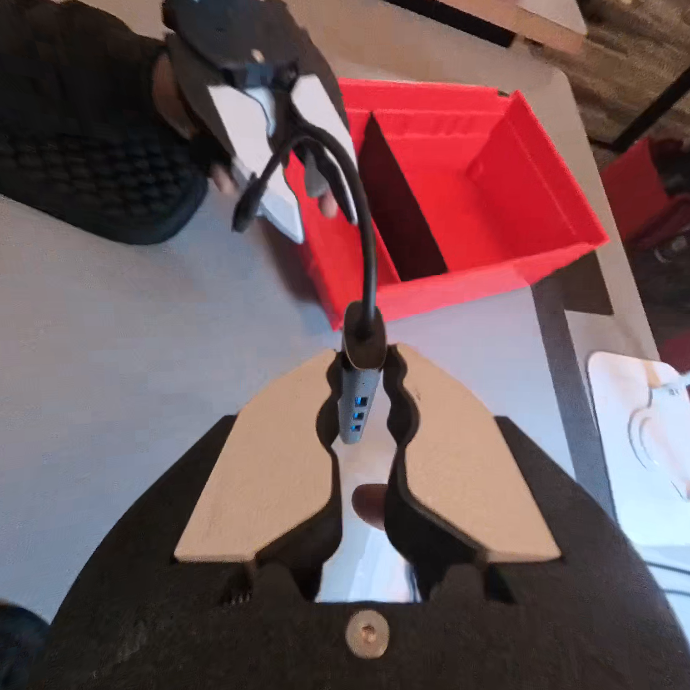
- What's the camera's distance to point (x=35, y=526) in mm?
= 249
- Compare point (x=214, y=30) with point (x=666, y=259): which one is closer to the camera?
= point (x=214, y=30)
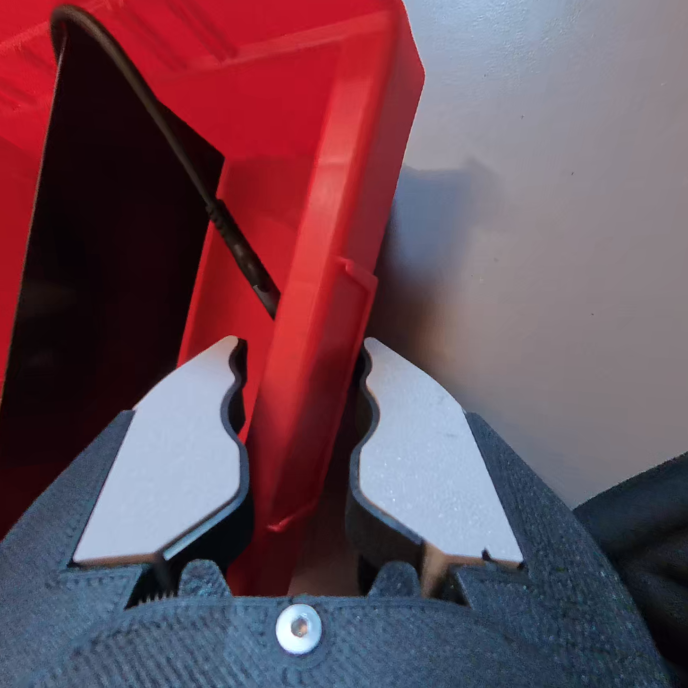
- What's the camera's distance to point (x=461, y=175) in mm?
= 143
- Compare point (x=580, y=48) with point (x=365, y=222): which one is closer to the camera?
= point (x=365, y=222)
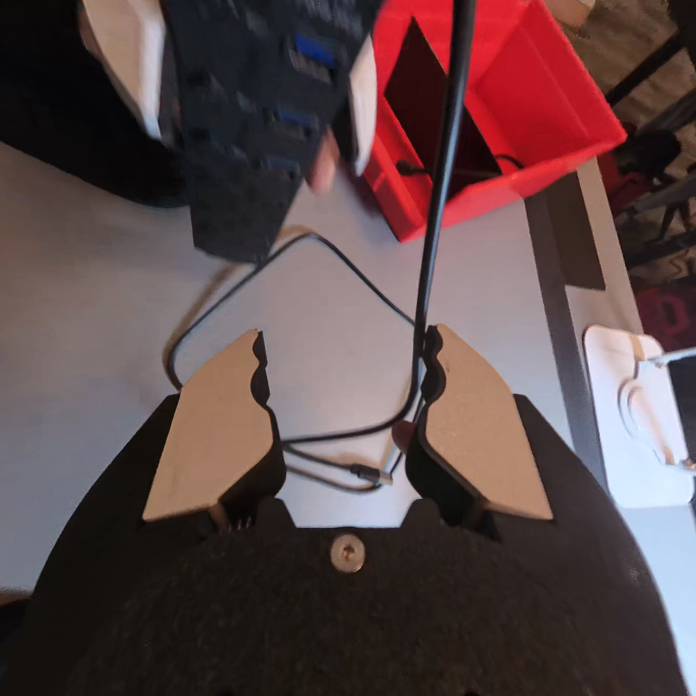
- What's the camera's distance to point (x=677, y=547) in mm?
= 362
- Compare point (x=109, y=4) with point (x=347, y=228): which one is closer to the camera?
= point (x=109, y=4)
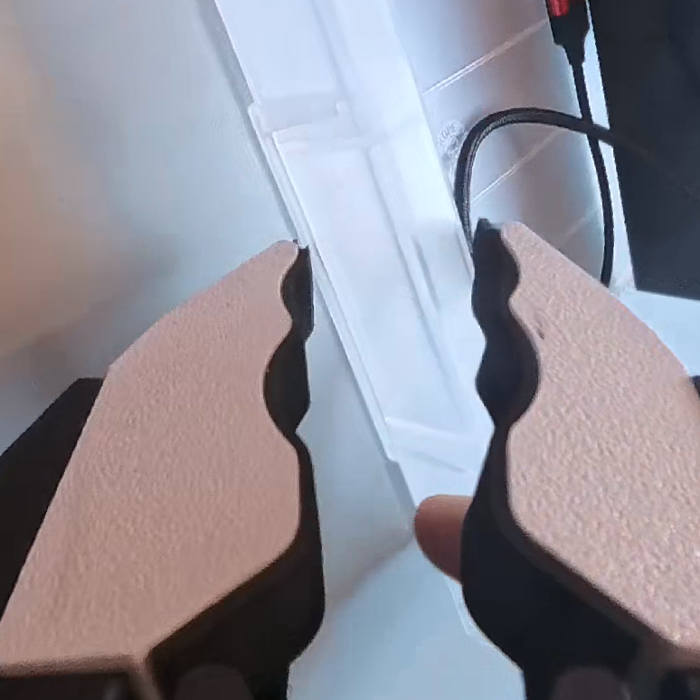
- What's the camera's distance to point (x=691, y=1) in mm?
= 196
